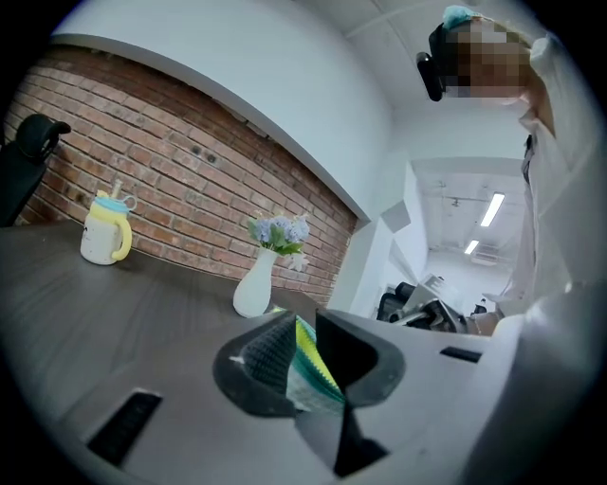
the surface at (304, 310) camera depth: 59.1 cm.
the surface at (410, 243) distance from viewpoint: 205.1 cm.
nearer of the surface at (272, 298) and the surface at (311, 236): The surface at (272, 298).
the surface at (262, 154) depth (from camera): 60.6 cm.
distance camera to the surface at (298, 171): 74.7 cm.
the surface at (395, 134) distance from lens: 118.5 cm.
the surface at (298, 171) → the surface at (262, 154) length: 21.9 cm.
